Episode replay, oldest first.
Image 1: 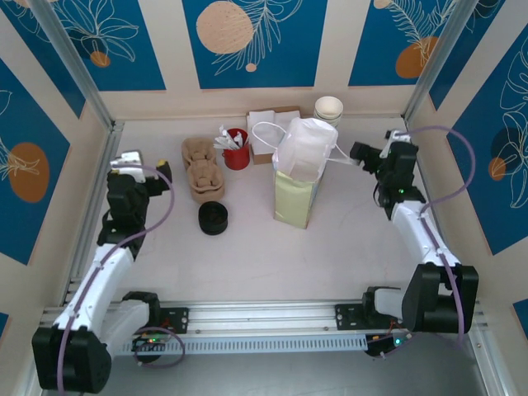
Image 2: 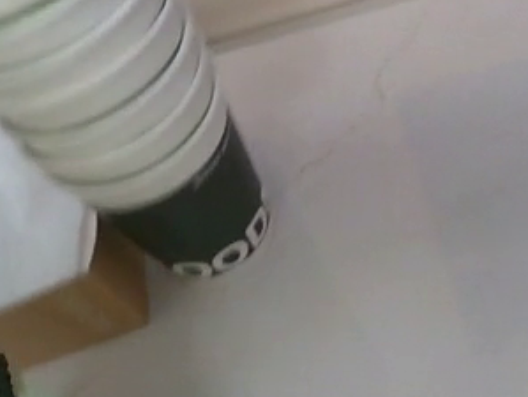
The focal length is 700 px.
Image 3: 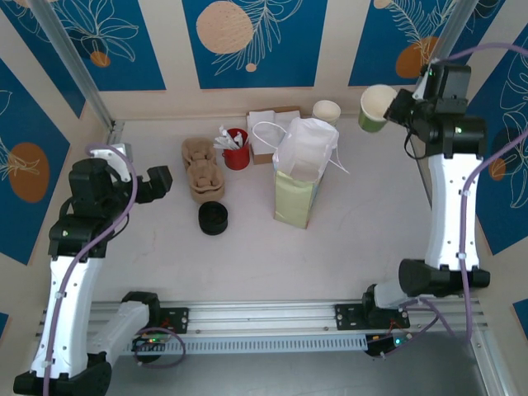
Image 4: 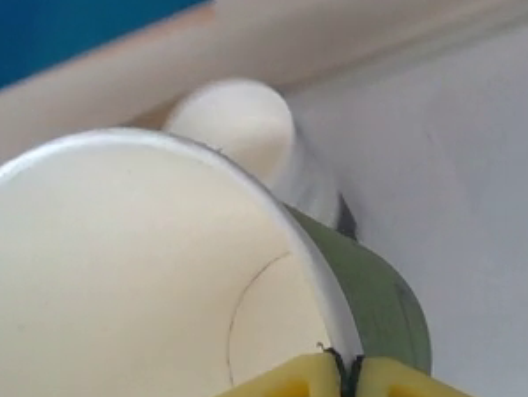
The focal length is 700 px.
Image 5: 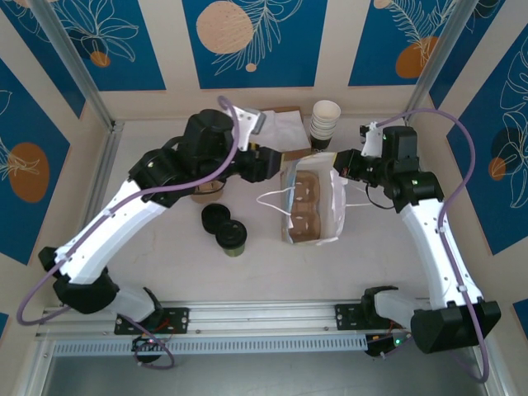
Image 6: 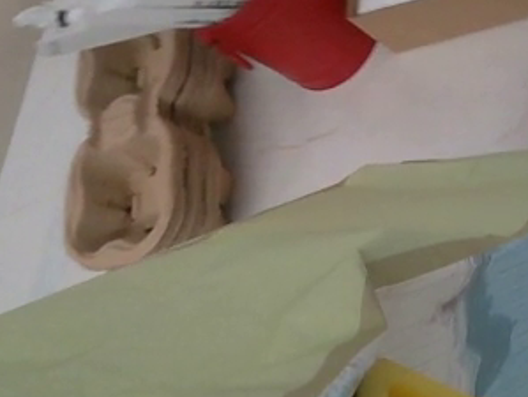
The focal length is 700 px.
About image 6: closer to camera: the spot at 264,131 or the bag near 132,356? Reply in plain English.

Closer: the bag near 132,356

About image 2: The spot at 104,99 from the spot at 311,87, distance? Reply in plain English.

Roughly 20.0 cm.

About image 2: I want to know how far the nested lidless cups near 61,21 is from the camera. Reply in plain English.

Approximately 22.7 cm.

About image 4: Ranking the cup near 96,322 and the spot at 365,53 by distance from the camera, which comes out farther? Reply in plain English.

It would be the spot at 365,53.

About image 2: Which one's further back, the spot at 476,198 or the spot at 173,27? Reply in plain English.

It would be the spot at 476,198.

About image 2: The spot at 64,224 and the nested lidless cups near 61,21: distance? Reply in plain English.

Straight line: 16.8 cm.

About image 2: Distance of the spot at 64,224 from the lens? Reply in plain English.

37.5 cm from the camera.

